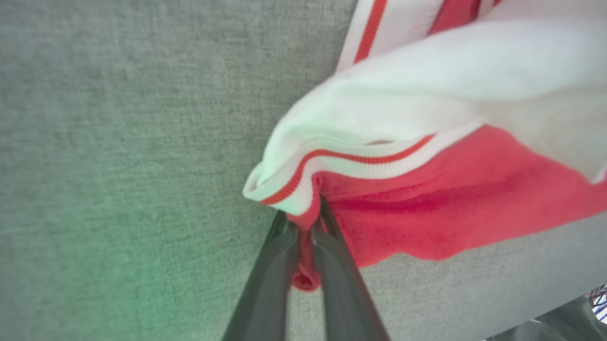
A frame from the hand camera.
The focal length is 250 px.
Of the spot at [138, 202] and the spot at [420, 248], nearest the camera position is the spot at [138, 202].
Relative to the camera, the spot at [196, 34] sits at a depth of 6 centimeters.
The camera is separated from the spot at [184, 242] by 8 centimeters.
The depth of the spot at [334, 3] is 7 centimeters.
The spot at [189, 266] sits 8 centimeters from the camera.
